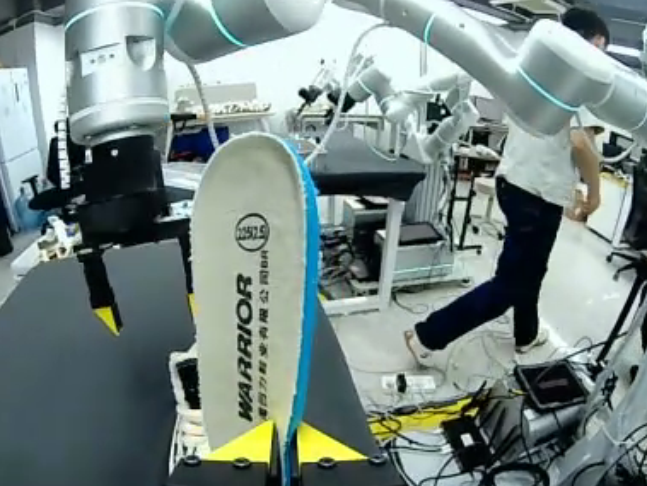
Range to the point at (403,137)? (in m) about 2.197 m
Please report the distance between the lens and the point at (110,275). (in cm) about 66.9 cm
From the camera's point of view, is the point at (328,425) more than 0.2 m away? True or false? true
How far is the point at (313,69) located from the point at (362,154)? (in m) about 3.235 m
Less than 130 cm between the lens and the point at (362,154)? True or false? false
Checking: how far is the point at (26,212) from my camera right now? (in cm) about 285.0 cm
